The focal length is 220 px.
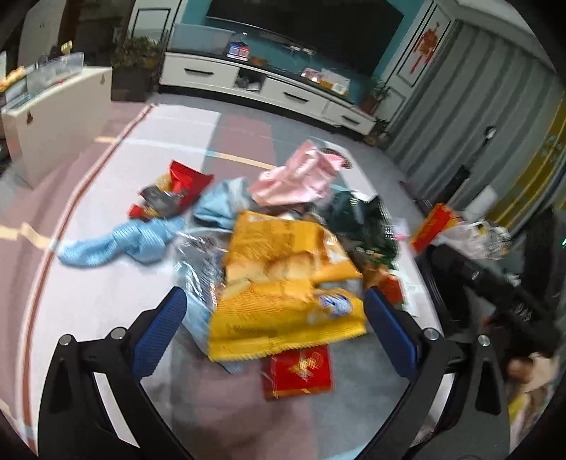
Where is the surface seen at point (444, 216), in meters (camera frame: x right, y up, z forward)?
(0.991, 0.064, 0.975)

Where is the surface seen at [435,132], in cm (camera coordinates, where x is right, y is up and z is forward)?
(175.5, 102.5, 170.4)

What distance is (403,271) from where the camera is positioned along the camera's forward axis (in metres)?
0.315

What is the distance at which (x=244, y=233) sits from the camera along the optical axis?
0.172 meters

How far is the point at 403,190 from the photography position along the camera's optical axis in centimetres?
179.1

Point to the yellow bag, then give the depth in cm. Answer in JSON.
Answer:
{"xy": [283, 311], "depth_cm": 11.2}

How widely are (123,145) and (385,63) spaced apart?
2.496 m

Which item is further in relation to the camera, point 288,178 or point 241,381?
point 288,178

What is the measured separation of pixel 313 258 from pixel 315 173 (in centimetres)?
9.5

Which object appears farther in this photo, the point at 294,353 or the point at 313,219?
the point at 313,219

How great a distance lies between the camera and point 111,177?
0.219 meters

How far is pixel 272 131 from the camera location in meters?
0.456

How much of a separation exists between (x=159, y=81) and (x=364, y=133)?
1983mm

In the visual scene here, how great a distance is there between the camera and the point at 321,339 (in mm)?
131

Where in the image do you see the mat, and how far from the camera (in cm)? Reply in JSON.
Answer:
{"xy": [106, 283], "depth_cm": 14.8}

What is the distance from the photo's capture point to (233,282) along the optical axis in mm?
133

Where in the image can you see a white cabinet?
(53, 120)

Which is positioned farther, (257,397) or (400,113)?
(400,113)

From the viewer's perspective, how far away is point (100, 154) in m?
0.233

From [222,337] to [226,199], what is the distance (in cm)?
13.5
